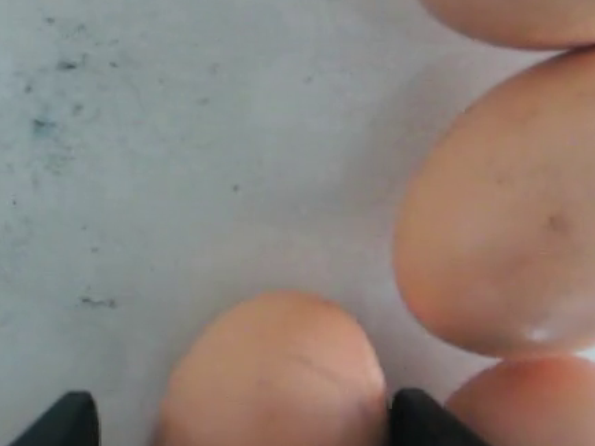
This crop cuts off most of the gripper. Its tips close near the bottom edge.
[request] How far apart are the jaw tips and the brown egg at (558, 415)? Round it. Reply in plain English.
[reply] It measures 5 cm.
